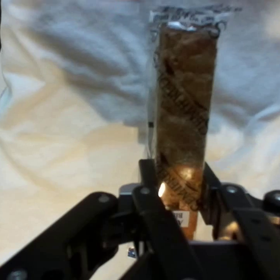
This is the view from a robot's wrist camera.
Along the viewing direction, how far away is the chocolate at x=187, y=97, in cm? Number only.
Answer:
13.3
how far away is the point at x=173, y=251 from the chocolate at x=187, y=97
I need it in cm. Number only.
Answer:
7.4
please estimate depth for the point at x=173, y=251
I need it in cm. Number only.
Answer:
8.1
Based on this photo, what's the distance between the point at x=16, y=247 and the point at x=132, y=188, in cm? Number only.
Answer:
15.8
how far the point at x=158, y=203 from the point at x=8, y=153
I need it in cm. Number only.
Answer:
13.1
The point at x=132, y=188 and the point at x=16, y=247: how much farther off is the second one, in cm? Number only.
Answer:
10.1
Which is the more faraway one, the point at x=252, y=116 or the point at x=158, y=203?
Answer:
point at x=252, y=116
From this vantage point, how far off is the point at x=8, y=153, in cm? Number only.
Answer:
19.6
